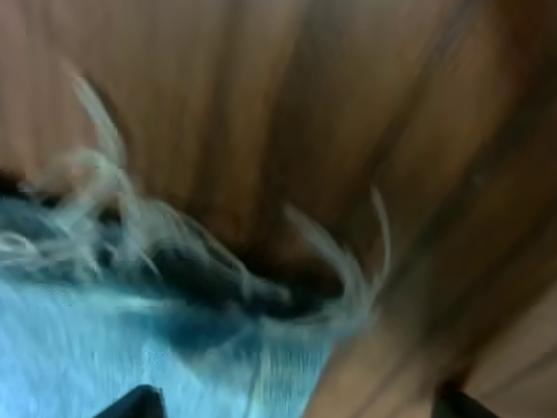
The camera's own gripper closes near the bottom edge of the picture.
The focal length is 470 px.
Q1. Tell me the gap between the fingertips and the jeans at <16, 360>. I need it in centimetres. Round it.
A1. approx. 8cm

